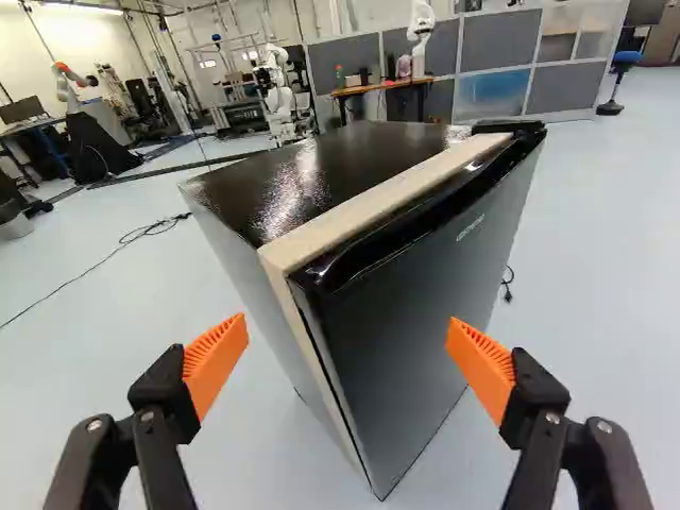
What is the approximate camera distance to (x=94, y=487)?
8.1cm

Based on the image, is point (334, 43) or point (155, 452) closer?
point (155, 452)

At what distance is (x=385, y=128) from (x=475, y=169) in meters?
0.303

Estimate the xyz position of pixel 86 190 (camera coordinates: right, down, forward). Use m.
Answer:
(-4.167, -1.181, 3.903)

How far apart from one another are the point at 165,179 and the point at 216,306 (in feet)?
11.032

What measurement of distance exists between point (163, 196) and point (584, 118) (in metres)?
5.355

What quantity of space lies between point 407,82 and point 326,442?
312.2 cm

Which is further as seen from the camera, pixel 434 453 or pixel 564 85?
pixel 564 85

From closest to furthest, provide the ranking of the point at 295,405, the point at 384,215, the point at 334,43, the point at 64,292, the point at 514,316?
the point at 384,215, the point at 295,405, the point at 514,316, the point at 64,292, the point at 334,43

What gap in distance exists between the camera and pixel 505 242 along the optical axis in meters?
0.471

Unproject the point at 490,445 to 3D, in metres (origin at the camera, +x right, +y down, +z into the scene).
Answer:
(0.403, 0.520, 0.723)

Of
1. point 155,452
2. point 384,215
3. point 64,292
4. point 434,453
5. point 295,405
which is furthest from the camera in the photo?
point 64,292

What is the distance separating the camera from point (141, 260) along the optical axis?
1.863 metres

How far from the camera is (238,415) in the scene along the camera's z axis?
88.7cm

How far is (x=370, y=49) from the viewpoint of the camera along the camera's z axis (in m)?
2.733

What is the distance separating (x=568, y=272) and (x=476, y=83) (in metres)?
2.844

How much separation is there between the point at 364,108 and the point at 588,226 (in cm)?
275.5

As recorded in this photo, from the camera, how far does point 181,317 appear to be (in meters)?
1.326

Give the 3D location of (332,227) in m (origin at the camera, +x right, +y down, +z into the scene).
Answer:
(-0.018, -0.036, 0.247)

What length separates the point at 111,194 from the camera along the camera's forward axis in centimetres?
344.2

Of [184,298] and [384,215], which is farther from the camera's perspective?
[184,298]

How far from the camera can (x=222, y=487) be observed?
729 mm

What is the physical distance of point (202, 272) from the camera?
1.630 m
